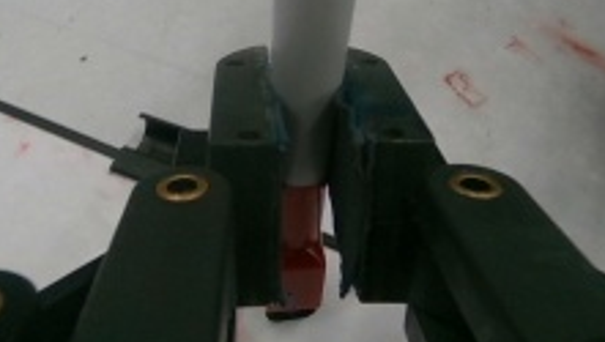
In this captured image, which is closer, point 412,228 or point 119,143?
point 412,228

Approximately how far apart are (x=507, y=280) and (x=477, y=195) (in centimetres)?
1.6

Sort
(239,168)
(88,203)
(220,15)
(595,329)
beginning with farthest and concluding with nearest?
(220,15), (88,203), (239,168), (595,329)

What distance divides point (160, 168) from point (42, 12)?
80 mm

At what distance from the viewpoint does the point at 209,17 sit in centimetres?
19.0

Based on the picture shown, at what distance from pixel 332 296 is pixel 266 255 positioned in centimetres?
5.6

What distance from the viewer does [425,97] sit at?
176 mm

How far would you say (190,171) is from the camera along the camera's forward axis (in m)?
0.08

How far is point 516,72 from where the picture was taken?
185 millimetres

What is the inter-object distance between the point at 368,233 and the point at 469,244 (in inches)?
0.77

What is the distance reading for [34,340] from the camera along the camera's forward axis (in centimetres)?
6.0

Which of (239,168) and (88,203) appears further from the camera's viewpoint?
(88,203)

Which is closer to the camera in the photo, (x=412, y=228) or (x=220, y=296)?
(x=220, y=296)

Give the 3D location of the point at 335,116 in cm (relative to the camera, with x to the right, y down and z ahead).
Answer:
(0.5, -0.9, 9.7)

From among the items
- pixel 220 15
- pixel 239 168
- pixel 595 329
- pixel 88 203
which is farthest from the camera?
pixel 220 15

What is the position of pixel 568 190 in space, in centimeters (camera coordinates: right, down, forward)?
(6.9, 0.5, 16.1)

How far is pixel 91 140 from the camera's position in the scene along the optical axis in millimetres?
155

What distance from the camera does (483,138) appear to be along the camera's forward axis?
6.64 inches

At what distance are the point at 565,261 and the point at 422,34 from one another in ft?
0.45

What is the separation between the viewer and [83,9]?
0.19m

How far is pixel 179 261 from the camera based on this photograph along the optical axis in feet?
0.21

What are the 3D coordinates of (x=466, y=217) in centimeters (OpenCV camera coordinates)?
(1.9, 0.5, 7.1)

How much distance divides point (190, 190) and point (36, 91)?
0.367ft
